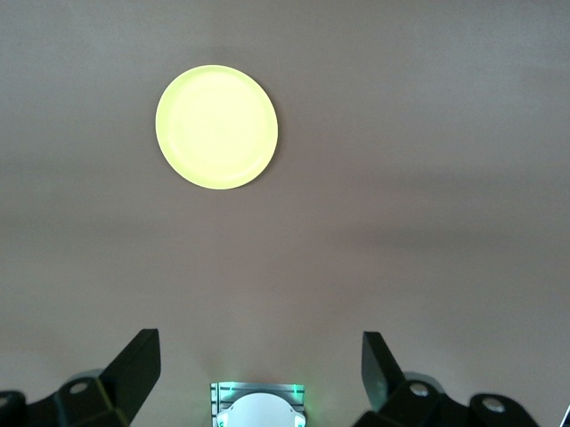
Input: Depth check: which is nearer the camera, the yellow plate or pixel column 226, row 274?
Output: The yellow plate is nearer the lens.
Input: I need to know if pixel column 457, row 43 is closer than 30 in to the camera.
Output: Yes
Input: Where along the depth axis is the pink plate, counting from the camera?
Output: I can't spot any pink plate.
